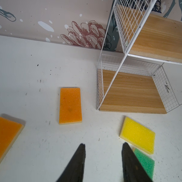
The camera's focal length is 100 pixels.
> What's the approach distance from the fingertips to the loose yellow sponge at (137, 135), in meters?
It's 0.177 meters.
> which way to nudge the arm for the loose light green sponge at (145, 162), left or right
Right, I think.
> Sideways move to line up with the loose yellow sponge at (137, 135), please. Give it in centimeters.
11.8 centimeters to the right to line up with the loose yellow sponge at (137, 135).
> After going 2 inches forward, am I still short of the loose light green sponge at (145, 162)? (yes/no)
Yes
